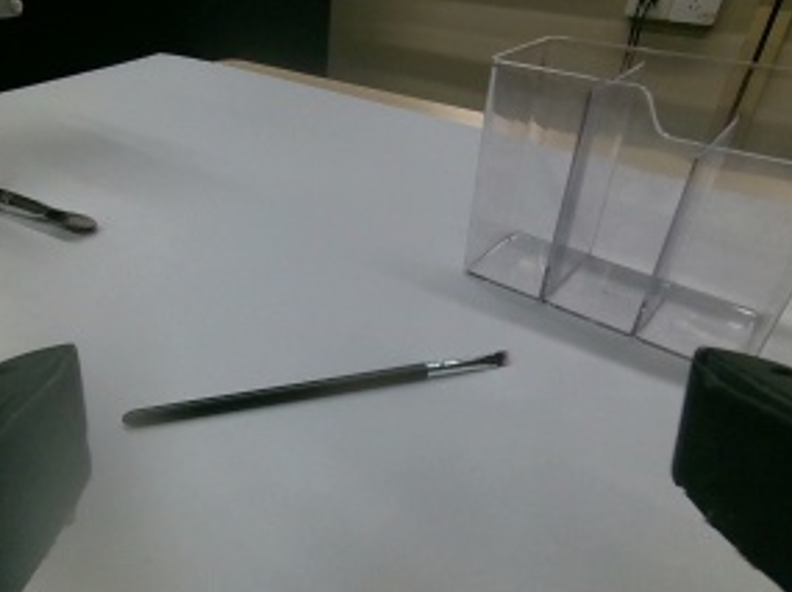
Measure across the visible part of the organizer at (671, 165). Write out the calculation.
Real size ≈ 12.0 cm
Opposite edges: (660, 345), (697, 56)
Apparent size = √((697 - 660)² + (345 - 56)²) = 291 px
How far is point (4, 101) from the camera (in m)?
0.535
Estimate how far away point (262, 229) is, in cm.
33.8
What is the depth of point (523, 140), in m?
0.248
